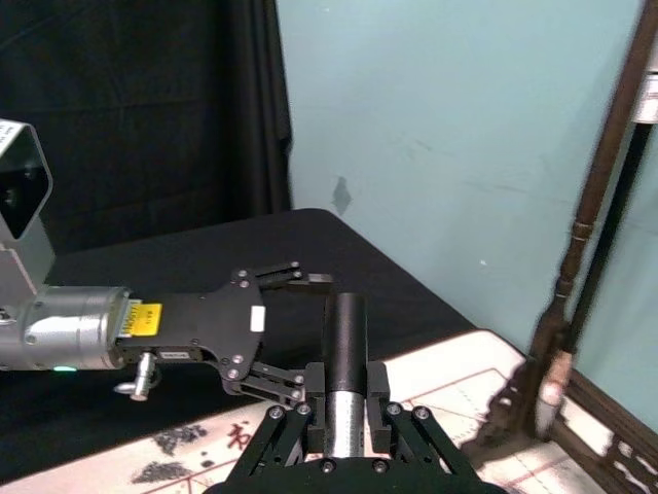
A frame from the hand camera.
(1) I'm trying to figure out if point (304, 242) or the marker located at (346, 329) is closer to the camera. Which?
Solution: the marker located at (346, 329)
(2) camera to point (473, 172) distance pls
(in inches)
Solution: 17.1 inches
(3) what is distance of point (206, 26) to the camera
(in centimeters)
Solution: 77.0 centimeters
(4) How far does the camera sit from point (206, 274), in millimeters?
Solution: 592 millimeters
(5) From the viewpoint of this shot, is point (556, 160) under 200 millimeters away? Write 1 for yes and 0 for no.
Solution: 0
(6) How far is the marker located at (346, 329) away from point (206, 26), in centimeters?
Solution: 79.3 centimeters
